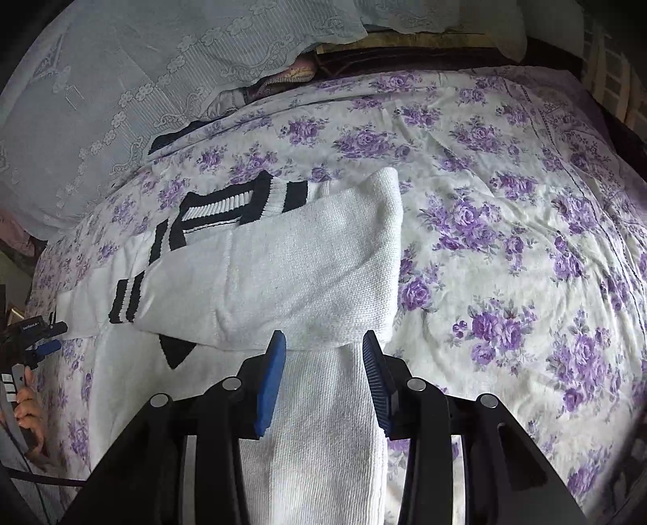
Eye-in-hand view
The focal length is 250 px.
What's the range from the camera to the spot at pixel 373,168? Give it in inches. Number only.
9.5

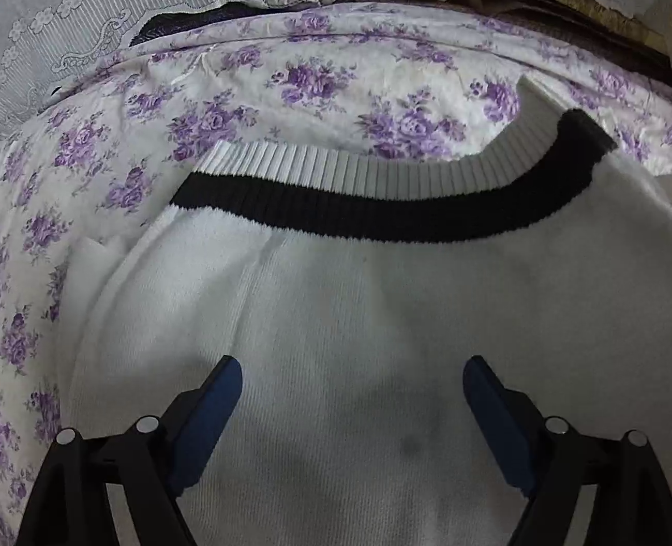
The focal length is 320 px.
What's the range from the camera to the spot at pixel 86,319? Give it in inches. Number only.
5.9

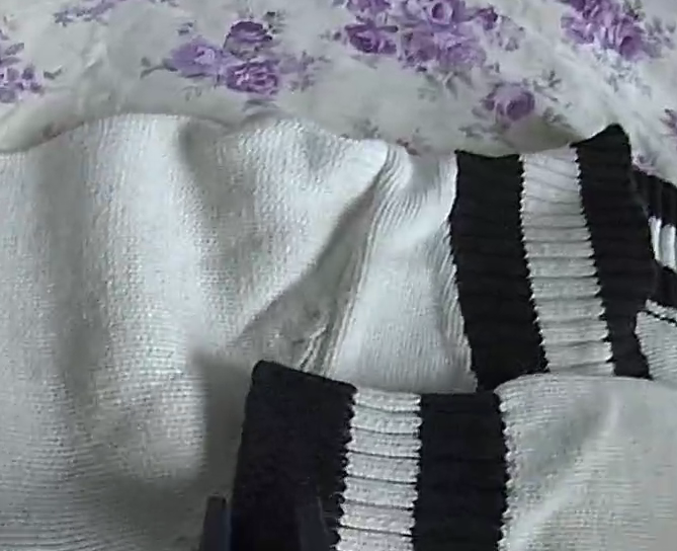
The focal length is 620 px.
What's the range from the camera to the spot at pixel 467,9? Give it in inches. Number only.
9.8

